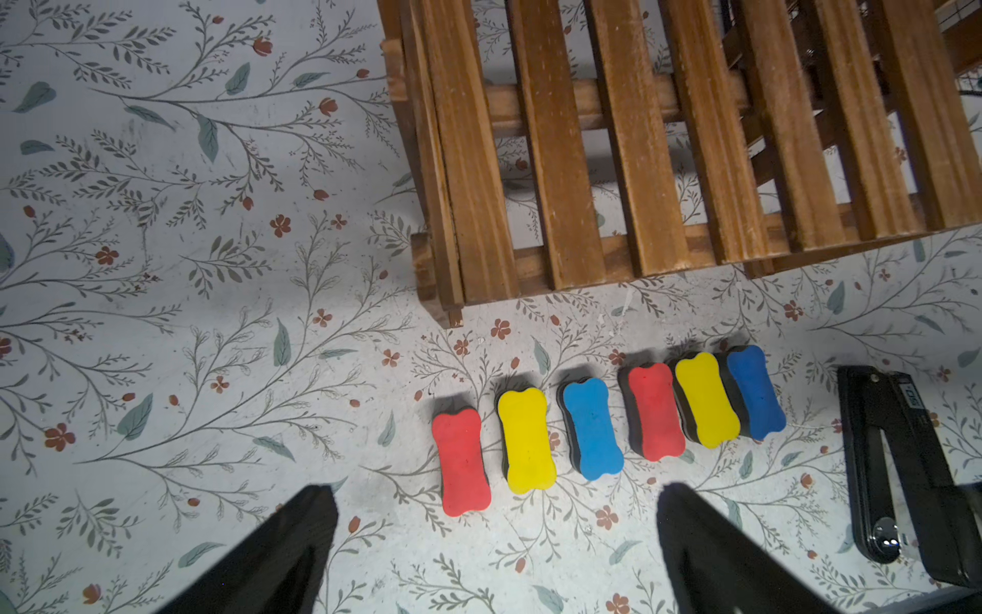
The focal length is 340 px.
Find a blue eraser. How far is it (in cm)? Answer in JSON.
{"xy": [598, 457], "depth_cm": 26.6}
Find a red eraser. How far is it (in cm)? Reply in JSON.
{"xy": [455, 427], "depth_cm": 25.7}
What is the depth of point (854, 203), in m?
0.171
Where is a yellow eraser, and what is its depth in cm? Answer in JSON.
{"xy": [530, 467], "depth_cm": 26.0}
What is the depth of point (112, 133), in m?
0.275
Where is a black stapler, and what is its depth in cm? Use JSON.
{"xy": [881, 401], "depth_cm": 28.7}
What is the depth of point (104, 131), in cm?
27.4
